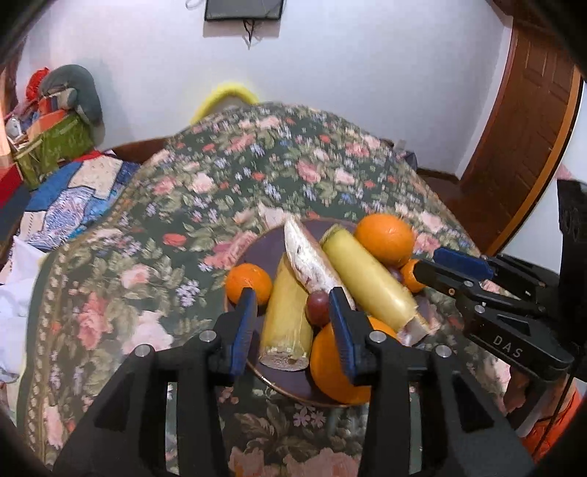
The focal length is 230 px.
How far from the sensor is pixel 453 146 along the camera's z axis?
1584 millimetres

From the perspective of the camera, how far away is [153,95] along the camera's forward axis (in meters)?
0.946

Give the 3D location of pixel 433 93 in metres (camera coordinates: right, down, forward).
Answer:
(1.042, -1.070, 1.191)

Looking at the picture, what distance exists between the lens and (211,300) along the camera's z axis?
0.181 meters

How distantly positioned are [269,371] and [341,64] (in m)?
1.468

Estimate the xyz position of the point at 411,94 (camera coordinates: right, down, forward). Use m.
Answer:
(0.830, -1.005, 1.210)

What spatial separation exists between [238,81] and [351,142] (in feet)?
3.204

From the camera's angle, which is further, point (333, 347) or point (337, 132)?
point (337, 132)

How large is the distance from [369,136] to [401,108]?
45.89 inches

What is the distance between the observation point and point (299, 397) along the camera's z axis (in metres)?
0.129

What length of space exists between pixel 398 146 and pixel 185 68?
5.241 ft

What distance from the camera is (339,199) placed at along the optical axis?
0.336 m

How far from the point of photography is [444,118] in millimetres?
1361

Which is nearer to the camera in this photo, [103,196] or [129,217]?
[129,217]

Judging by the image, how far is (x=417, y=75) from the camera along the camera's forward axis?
3.561 feet

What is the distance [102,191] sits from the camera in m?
0.526

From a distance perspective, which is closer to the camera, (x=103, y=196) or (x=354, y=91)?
(x=103, y=196)
